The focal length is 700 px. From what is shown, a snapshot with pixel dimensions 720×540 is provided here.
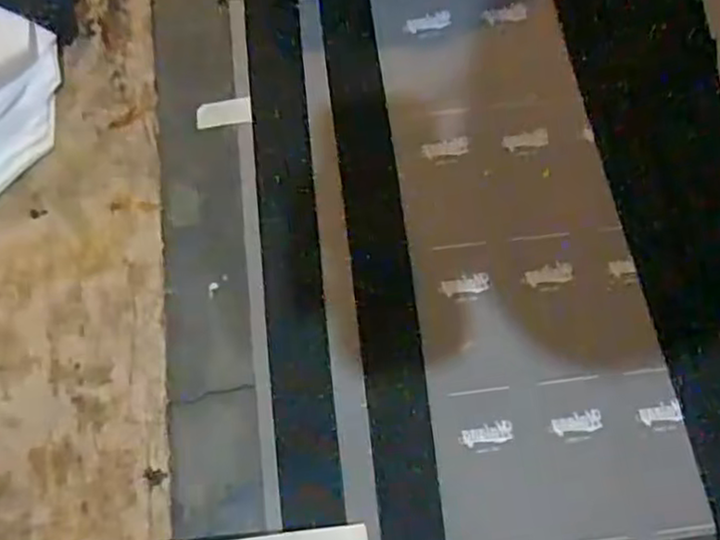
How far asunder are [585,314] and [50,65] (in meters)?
0.257

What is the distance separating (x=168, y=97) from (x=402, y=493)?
0.202m

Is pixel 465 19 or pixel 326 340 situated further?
pixel 465 19

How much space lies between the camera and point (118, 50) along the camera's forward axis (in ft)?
1.065

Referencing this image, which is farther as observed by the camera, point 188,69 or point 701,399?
point 188,69

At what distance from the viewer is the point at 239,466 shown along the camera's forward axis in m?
0.280

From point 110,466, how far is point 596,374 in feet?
0.658

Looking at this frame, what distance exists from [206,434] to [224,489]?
0.023 m

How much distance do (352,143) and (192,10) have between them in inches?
3.93

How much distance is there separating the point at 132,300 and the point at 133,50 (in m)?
0.117

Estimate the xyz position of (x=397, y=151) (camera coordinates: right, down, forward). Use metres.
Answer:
(0.017, -0.053, 0.312)

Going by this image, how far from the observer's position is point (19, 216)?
306 millimetres

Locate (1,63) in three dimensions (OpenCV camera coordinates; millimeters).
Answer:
(-148, -86, 295)

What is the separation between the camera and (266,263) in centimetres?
30.0

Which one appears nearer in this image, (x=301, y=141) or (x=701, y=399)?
(x=701, y=399)

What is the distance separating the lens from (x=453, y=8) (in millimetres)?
324

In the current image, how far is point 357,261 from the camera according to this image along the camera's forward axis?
30.0 cm

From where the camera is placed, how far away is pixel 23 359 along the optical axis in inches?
11.50

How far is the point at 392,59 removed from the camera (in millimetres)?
323

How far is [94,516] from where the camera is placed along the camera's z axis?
0.911 feet

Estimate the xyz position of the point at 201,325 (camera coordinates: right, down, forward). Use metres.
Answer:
(-0.066, 0.023, 0.296)
